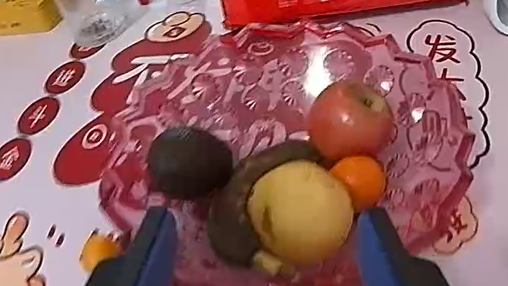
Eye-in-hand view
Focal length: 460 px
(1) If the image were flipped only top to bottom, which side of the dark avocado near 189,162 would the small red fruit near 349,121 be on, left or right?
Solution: Right.
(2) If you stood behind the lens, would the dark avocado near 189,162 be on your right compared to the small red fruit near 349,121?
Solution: No.
